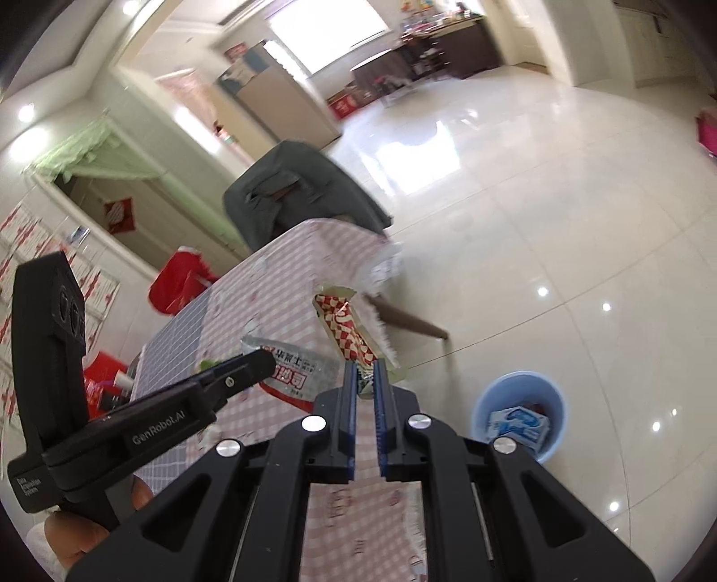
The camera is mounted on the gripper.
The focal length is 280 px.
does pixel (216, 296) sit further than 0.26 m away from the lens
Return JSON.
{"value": true}

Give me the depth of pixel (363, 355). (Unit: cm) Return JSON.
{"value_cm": 14}

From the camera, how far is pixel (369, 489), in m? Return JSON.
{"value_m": 0.29}

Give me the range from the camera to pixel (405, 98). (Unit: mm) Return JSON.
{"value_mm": 2846}

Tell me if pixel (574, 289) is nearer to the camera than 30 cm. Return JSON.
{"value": false}

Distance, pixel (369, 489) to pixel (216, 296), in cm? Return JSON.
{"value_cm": 56}

